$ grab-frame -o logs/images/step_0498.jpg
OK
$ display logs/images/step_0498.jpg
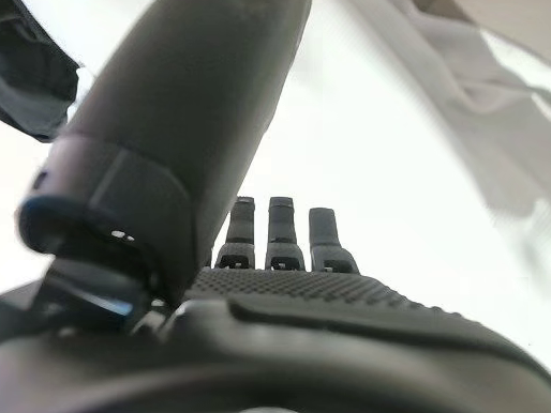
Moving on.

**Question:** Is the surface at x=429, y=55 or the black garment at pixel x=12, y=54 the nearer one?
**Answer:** The surface at x=429, y=55 is nearer.

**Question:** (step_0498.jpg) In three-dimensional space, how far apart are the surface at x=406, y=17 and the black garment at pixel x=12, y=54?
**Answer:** The distance is about 0.517 metres.

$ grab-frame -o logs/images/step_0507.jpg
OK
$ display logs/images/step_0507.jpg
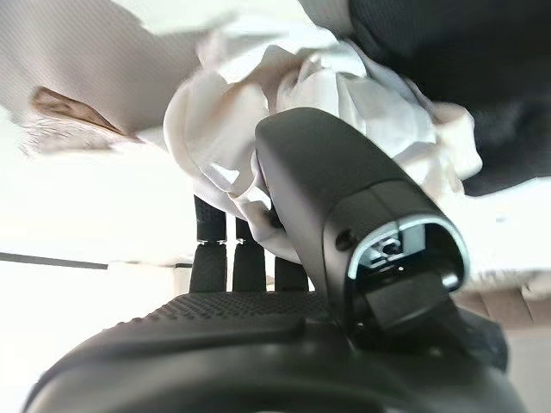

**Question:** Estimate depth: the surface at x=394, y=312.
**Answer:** That's 0.052 metres.

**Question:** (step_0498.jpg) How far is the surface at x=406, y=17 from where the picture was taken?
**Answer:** I'd estimate 0.351 metres.

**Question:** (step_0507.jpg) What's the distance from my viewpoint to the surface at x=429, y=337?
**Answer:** 0.051 metres.

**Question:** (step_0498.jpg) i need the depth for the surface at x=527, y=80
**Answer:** It's roughly 0.352 metres from the lens.

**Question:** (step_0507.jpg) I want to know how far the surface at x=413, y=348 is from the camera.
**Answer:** The camera is 0.051 metres from the surface at x=413, y=348.

